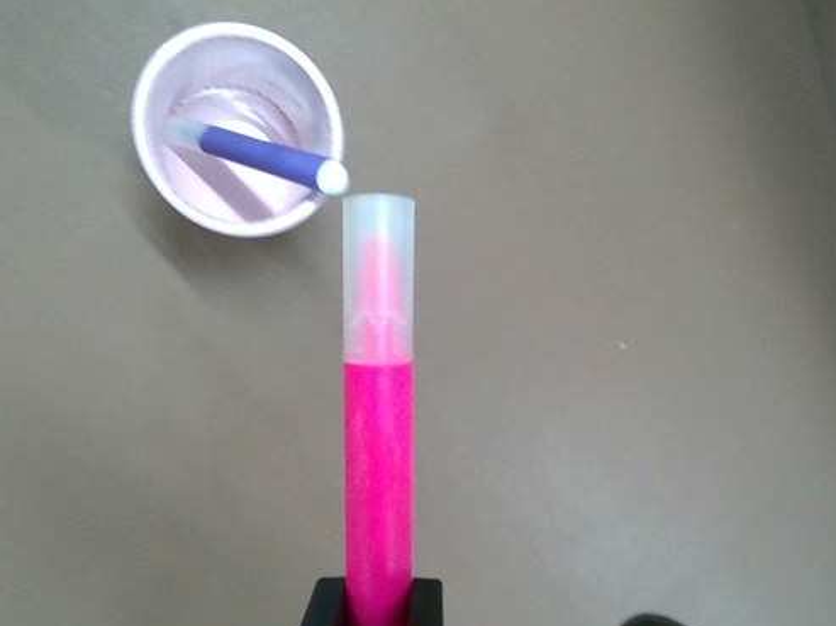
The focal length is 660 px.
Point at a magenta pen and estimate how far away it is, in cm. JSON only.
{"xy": [380, 482], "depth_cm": 14.4}
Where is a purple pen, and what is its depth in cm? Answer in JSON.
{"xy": [273, 155], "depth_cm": 30.7}
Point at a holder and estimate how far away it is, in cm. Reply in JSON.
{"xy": [170, 148], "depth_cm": 36.6}
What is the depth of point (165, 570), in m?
0.415
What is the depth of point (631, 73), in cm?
45.5
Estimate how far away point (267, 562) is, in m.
0.436
